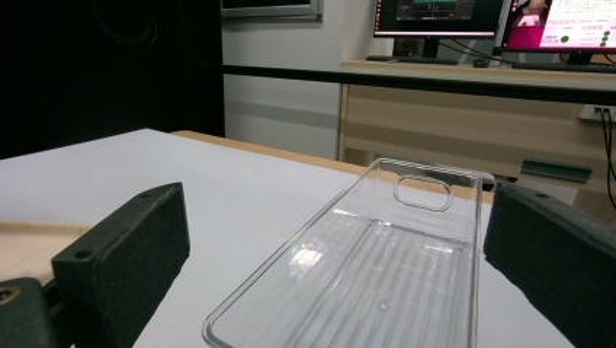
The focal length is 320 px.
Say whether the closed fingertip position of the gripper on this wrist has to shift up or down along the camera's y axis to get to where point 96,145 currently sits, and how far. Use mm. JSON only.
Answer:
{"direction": "up", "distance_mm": 58}

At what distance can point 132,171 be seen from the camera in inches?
18.40

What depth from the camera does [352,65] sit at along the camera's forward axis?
144.5 centimetres

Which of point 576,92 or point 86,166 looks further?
point 576,92

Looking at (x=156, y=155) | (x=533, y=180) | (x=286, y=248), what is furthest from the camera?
(x=533, y=180)

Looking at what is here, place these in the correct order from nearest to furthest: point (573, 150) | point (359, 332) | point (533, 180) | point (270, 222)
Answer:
point (359, 332), point (270, 222), point (573, 150), point (533, 180)

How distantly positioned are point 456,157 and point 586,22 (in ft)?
2.402

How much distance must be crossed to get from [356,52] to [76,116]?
128.4 cm

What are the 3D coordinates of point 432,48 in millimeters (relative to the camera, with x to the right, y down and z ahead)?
(682, -683, 1714)

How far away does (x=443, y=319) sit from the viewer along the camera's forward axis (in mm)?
219

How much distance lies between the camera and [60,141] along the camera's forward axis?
1211 mm

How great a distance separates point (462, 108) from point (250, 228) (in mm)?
1244

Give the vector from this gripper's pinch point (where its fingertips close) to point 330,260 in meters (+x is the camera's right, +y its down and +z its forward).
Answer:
(0.010, 0.065, 0.148)

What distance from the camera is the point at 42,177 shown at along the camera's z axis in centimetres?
43.7

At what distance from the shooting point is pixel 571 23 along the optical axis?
130.8 cm

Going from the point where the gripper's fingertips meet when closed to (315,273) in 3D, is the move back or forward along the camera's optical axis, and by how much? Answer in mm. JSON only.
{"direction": "forward", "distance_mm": 121}

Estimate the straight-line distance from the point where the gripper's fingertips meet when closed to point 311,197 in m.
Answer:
0.291

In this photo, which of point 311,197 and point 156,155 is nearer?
point 311,197

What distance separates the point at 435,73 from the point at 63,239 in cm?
130.7

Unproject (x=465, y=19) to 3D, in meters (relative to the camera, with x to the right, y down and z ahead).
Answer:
(0.768, -0.748, 1.519)

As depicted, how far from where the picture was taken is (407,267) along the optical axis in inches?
10.58

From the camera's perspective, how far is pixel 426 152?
1440 mm

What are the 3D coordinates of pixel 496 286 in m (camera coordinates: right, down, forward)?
(0.154, 0.092, 0.255)

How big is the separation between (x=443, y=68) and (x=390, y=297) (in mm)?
1246

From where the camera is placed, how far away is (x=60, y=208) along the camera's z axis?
1.176ft

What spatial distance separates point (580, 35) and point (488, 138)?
0.575 meters

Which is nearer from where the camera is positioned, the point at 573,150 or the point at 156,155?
the point at 156,155
